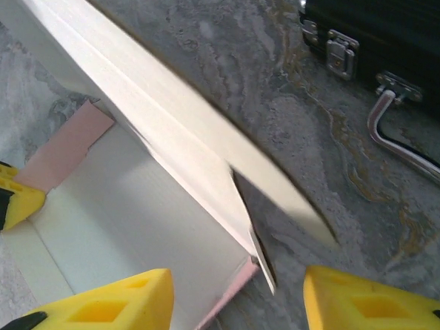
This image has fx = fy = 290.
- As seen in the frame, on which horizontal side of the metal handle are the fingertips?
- Left
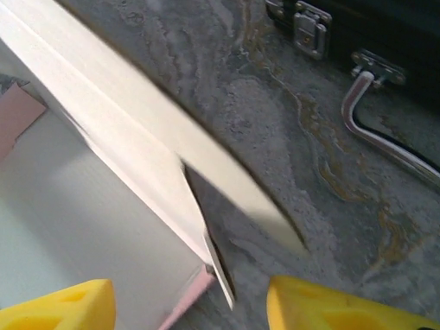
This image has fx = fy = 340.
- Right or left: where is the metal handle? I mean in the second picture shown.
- Right
